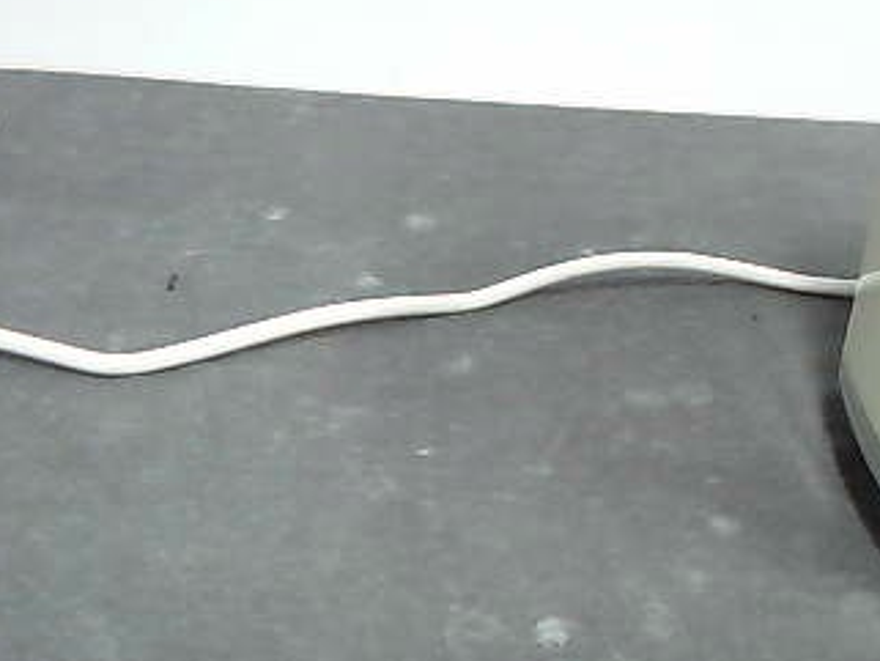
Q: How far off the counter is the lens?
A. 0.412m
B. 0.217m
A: B
